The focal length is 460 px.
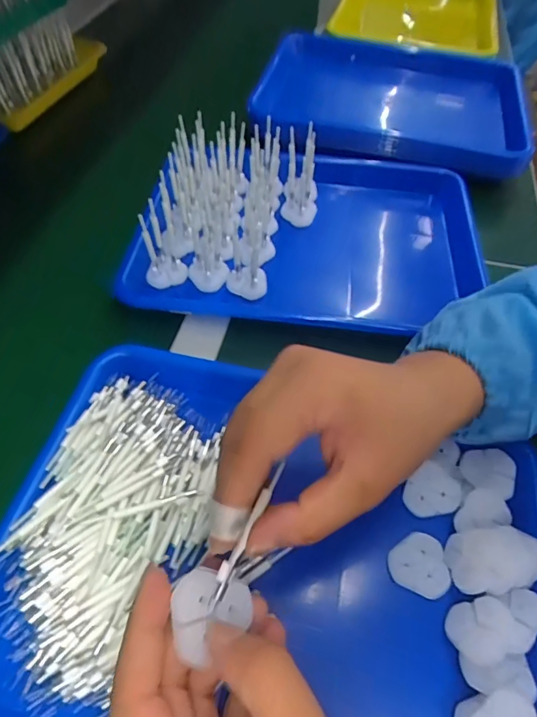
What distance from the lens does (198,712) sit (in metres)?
0.199

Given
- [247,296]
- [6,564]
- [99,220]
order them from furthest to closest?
[99,220] > [247,296] > [6,564]

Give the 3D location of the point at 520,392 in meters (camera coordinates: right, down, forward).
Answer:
(0.142, 0.019, 0.258)

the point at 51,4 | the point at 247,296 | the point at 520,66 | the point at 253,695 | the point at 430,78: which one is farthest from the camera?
the point at 520,66

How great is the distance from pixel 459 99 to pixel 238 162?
1.242 ft

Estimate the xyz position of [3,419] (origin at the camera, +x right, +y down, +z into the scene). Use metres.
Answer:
(-0.448, 0.103, 0.776)

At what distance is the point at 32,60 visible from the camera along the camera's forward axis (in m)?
0.592

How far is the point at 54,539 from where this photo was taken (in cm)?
27.5

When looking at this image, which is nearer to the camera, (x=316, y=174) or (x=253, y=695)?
(x=253, y=695)

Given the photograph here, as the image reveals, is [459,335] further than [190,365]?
No

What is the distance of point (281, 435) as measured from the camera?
0.197 metres

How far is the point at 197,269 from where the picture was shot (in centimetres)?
42.5

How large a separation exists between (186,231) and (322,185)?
0.589 ft

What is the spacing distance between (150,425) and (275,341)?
0.141 metres

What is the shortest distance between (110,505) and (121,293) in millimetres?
182

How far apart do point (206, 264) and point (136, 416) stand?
0.165 m

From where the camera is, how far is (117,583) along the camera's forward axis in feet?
0.885

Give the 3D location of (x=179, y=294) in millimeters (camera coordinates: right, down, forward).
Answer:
(-87, -62, 444)

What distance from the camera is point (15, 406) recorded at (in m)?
0.785

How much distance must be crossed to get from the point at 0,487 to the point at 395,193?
773 mm

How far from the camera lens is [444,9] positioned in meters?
0.960

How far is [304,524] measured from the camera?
0.672 feet

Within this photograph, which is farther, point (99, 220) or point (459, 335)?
point (99, 220)
